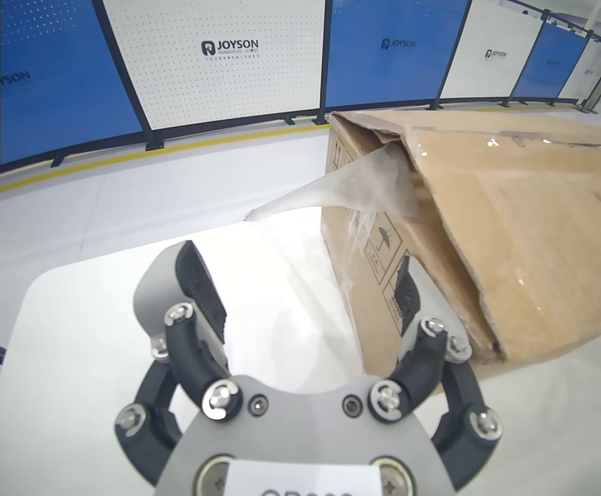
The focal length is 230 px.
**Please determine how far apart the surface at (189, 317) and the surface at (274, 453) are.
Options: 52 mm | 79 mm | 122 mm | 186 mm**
52 mm

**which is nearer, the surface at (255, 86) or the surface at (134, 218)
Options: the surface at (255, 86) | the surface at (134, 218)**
the surface at (134, 218)

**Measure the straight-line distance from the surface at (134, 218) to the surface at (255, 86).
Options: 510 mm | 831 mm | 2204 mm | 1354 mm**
1354 mm

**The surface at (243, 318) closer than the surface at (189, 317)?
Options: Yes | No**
No

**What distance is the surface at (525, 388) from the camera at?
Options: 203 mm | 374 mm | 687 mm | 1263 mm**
203 mm

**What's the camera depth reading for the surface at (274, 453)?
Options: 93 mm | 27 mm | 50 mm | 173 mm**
50 mm

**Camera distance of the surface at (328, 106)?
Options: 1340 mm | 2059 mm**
2059 mm

